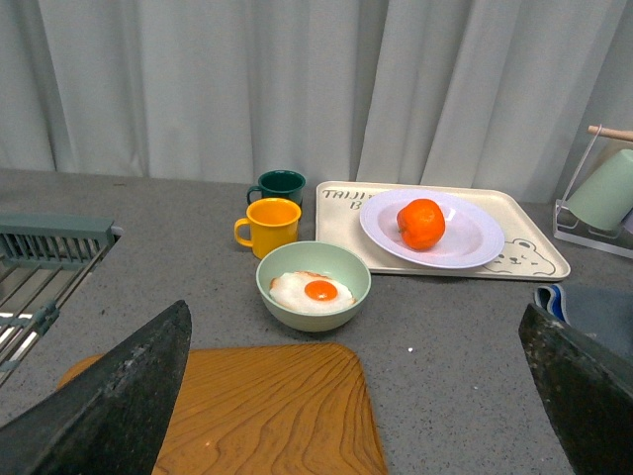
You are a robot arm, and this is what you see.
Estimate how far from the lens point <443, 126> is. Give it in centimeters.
It's about 68.2 centimeters away.
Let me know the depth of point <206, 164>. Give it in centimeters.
Maybe 75.7 centimeters.
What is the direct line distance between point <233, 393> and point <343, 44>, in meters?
Looks like 0.535 meters.
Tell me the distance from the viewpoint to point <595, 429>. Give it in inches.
Roughly 3.0 inches.
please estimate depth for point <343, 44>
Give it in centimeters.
Roughly 62.2 centimeters.
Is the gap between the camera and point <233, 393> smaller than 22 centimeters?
No.
